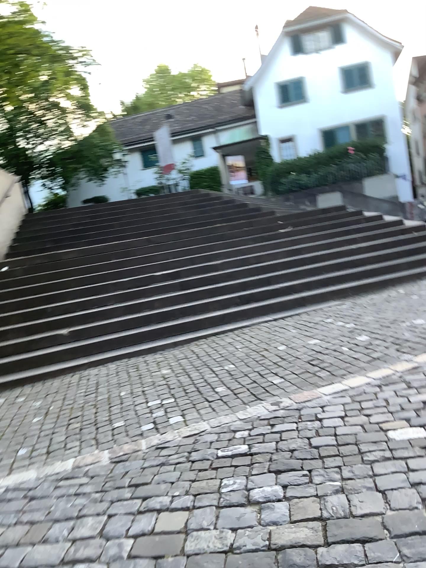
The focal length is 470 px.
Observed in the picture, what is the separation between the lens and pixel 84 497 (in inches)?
104

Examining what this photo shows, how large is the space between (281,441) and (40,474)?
1566 mm

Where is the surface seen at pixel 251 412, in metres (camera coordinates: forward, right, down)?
(3.36, 0.28, 0.96)

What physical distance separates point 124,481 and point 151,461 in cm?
23

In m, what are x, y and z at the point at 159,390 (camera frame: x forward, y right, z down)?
(4.18, -0.46, 1.00)

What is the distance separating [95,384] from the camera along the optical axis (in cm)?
470

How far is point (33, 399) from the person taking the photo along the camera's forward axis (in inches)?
181

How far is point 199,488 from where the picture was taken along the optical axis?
2480mm

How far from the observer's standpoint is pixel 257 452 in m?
2.75

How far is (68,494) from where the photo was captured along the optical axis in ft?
8.90

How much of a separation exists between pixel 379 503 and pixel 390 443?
21.5 inches

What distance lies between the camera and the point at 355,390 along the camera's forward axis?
338cm

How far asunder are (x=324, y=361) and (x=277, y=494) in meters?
2.01

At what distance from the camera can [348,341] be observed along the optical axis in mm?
4547

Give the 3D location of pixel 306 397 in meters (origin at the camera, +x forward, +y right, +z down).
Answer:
(3.45, 0.69, 0.87)

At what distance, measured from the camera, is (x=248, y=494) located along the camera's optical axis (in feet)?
7.62
